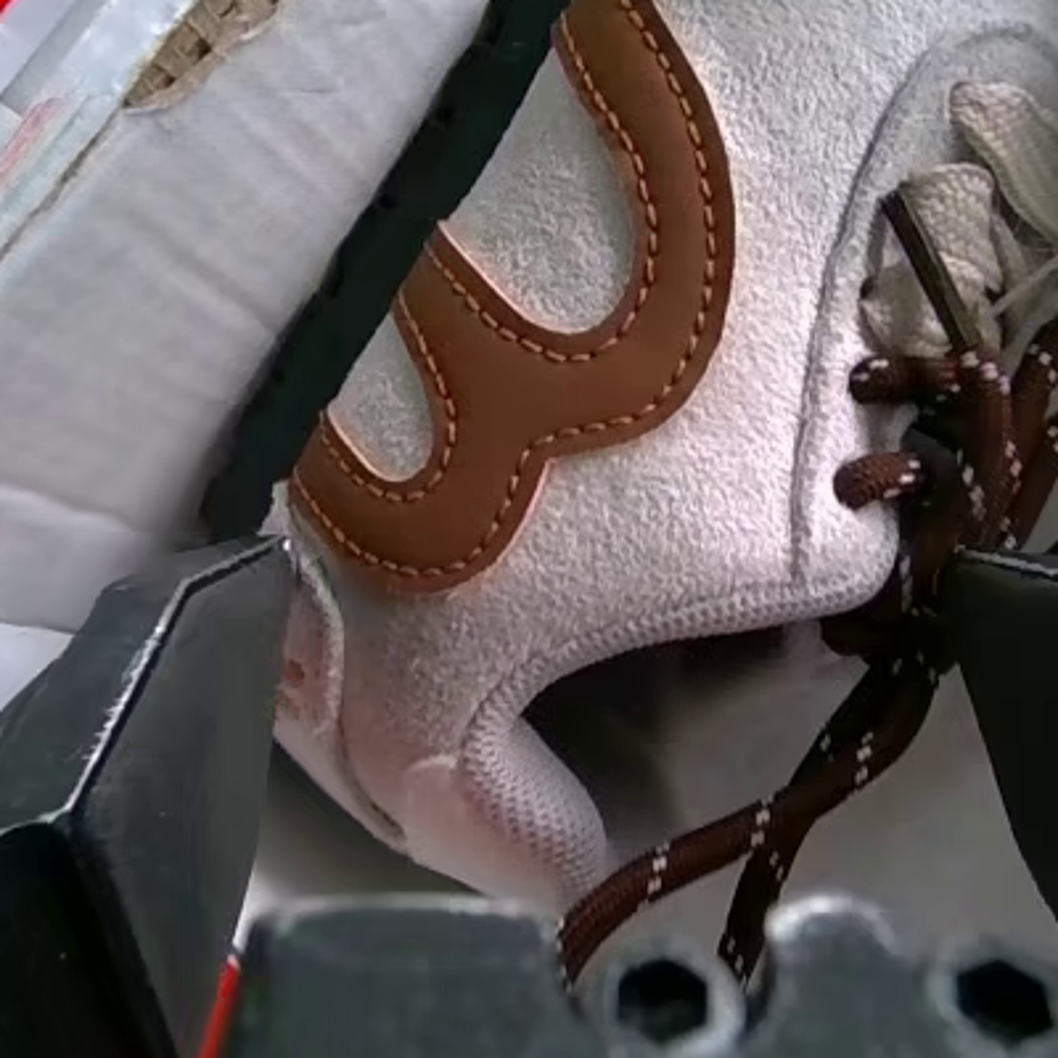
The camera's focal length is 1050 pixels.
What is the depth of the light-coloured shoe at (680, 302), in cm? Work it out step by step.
Actual size: about 5.1 cm
Edges: (477, 185), (901, 430)
Size in the image = sqrt((901 - 477)^2 + (430 - 185)^2) = 490 px
Distance = focal length * actual size / size in the image = 1050 * 5.1 / 490 = 10.9 cm
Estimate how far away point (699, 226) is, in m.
0.10
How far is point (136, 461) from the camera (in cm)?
11.4
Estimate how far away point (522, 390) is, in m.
0.10
